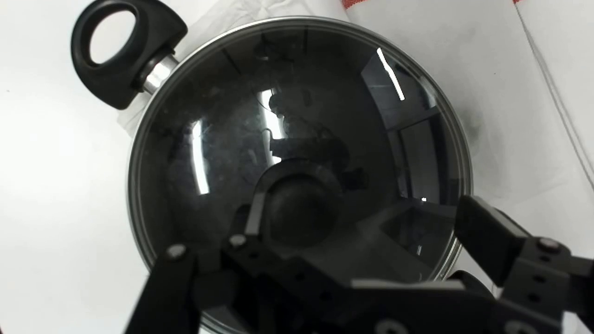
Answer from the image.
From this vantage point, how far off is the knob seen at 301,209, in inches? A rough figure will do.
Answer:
8 inches.
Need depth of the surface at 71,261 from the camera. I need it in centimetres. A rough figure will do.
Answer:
36 centimetres.
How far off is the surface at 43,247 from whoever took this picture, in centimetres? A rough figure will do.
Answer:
36 centimetres.
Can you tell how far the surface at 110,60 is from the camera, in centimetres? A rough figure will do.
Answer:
24 centimetres.
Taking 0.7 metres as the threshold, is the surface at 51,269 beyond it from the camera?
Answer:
No.
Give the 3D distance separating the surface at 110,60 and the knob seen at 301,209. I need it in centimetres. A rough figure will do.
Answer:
17 centimetres.
